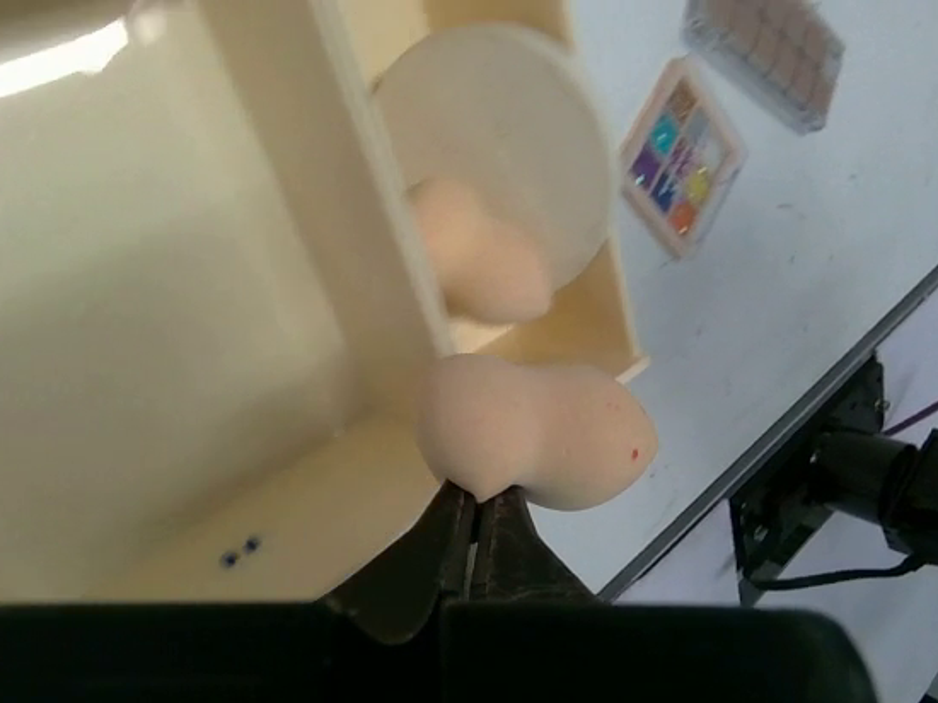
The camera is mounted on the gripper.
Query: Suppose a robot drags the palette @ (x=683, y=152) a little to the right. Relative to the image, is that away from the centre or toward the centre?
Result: Away from the centre
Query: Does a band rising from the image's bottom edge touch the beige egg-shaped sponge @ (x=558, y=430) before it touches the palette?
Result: Yes
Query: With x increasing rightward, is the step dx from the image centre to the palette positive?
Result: Yes
